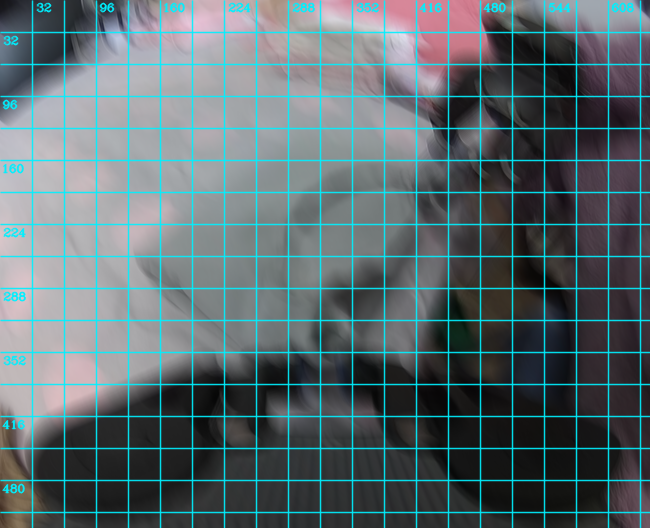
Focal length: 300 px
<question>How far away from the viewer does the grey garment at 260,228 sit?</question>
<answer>9.0 inches</answer>
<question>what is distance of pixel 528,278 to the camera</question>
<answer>35.6 inches</answer>
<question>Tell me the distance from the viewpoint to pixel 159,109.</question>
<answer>16.5 inches</answer>
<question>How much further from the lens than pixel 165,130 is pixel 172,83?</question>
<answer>4.5 inches</answer>
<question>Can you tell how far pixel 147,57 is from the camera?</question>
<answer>25.8 inches</answer>
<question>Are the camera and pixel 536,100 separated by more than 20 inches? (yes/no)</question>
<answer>no</answer>
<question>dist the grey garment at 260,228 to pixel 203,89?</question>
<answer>16.7 inches</answer>
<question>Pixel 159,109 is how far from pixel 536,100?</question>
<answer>21.7 inches</answer>
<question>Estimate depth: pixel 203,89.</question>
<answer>18.1 inches</answer>
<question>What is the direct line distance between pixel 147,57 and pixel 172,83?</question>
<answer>16.4 inches</answer>
